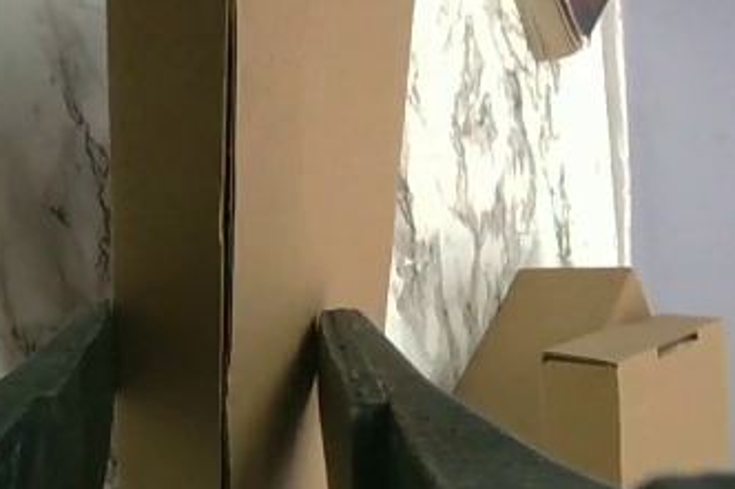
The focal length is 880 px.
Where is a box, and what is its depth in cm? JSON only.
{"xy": [614, 388], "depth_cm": 32.3}
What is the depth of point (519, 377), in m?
0.400
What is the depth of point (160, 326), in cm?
13.1
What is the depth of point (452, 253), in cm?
42.0
